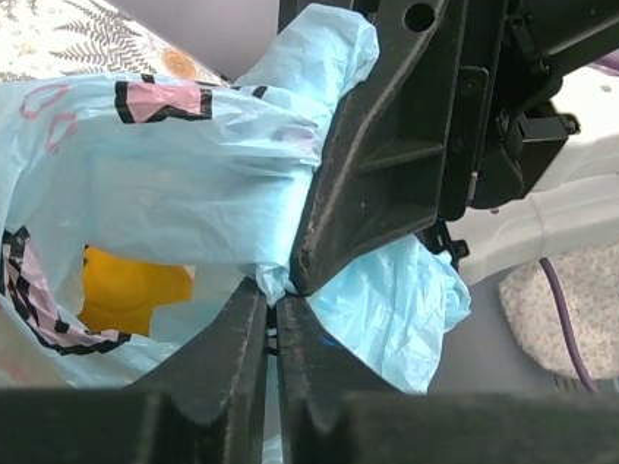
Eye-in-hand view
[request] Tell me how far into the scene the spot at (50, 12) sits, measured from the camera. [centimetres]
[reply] That's 46.9 centimetres.
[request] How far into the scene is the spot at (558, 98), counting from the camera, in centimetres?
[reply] I'd say 31.6 centimetres.
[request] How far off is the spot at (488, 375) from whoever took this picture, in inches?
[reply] 27.4 inches from the camera.
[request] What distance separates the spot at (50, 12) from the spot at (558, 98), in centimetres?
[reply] Looks like 40.2 centimetres.
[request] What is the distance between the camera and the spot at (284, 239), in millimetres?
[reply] 133 millimetres, roughly.
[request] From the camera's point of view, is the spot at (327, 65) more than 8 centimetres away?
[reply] Yes
